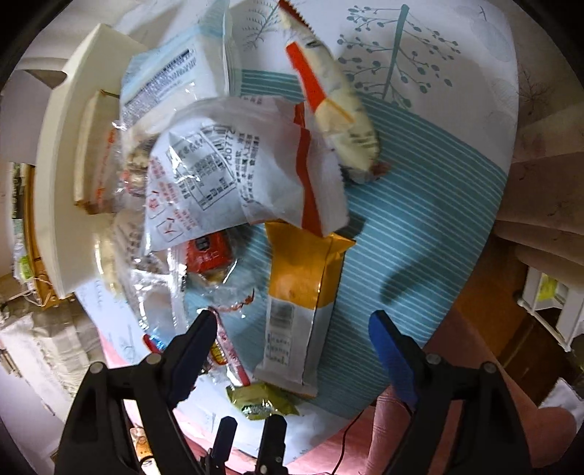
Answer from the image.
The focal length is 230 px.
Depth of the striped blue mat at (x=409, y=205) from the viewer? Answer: Roughly 11.9cm
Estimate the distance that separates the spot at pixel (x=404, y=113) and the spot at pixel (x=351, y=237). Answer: Roughly 8.6cm
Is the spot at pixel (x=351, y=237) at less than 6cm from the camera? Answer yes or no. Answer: No
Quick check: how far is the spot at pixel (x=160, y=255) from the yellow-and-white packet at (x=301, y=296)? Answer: Roughly 9.2cm
